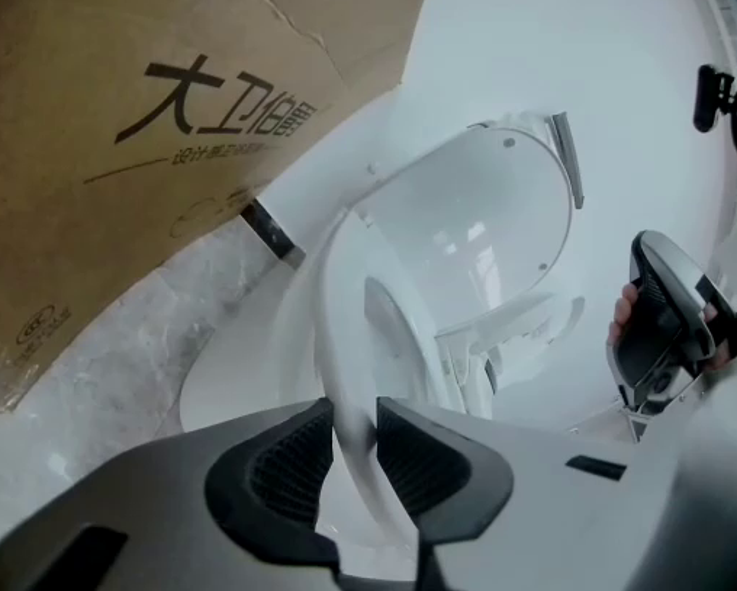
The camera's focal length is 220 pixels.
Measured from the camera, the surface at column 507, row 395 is 106.1cm away.
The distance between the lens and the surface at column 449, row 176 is 33.4cm.
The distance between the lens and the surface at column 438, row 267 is 44.9cm.
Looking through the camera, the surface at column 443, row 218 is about 38.2cm away.
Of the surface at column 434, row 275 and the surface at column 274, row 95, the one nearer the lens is the surface at column 274, row 95.
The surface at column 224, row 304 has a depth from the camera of 53.4cm.
